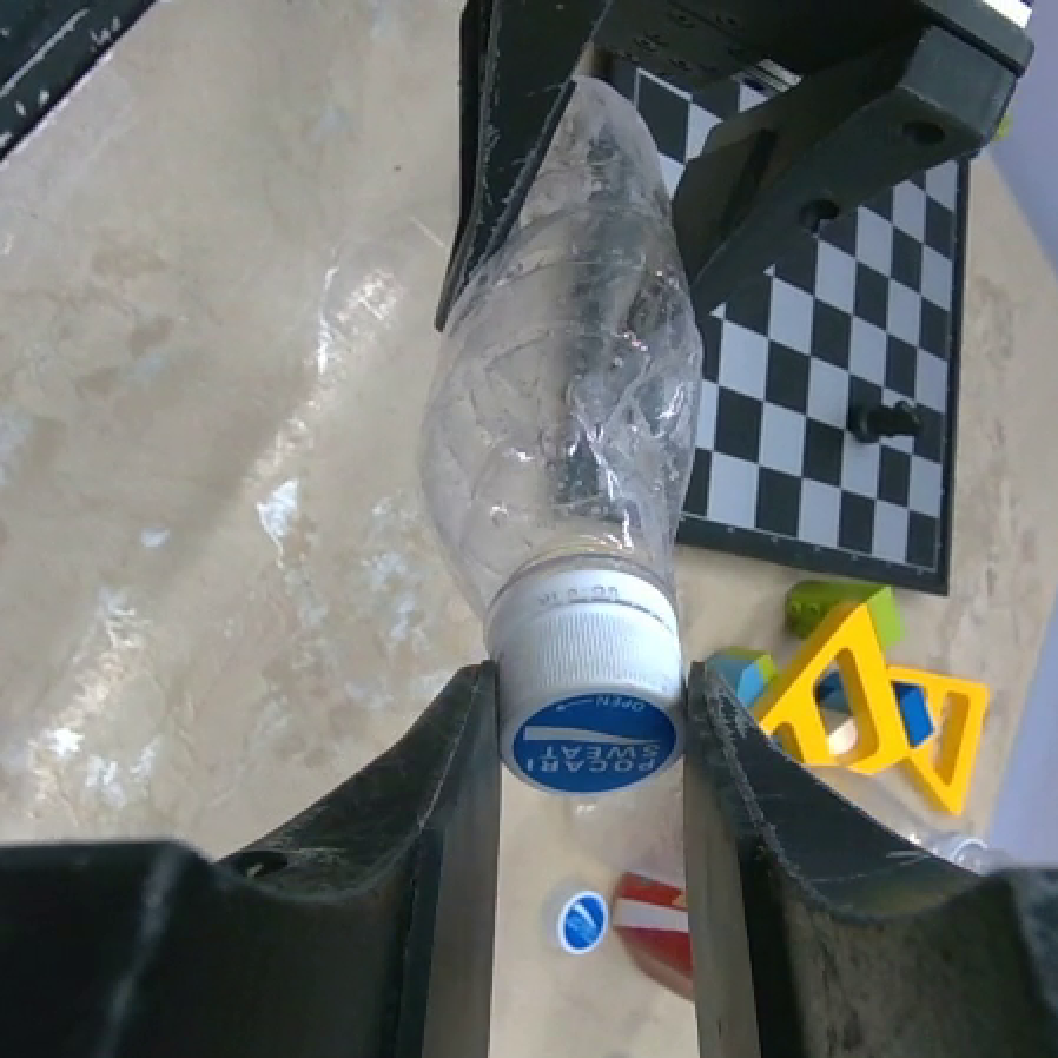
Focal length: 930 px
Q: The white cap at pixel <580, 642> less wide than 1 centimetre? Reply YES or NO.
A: NO
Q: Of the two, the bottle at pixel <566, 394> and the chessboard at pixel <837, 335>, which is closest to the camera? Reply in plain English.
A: For the bottle at pixel <566, 394> versus the chessboard at pixel <837, 335>, closer to the camera is the bottle.
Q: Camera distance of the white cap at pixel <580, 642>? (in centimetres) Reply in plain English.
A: The white cap at pixel <580, 642> sits 13.6 centimetres from the camera.
